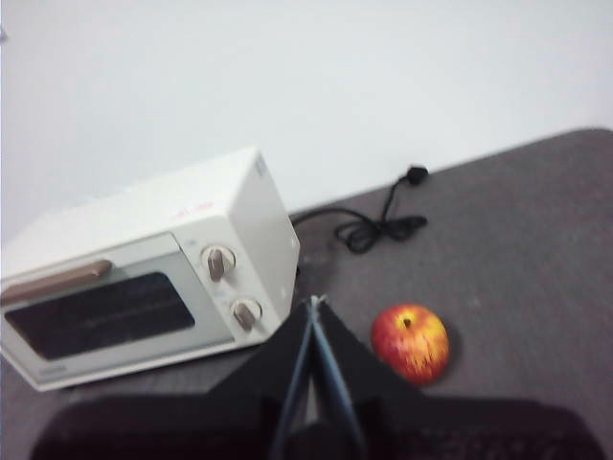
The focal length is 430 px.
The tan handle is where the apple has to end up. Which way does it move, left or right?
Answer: Left
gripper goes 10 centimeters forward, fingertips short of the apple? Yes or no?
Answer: Yes
